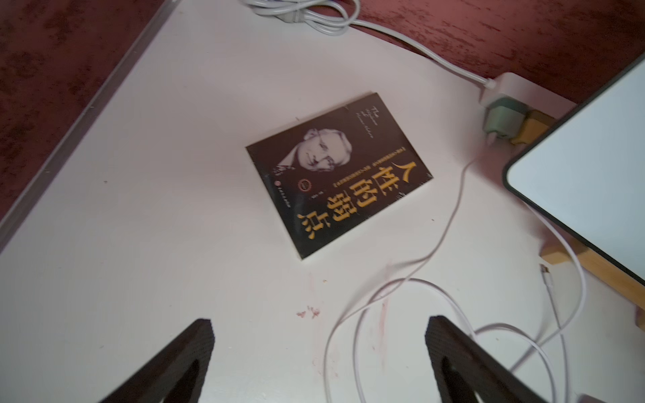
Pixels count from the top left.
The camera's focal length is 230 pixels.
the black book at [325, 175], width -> about 5.7 inches
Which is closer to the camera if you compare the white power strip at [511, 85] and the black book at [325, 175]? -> the black book
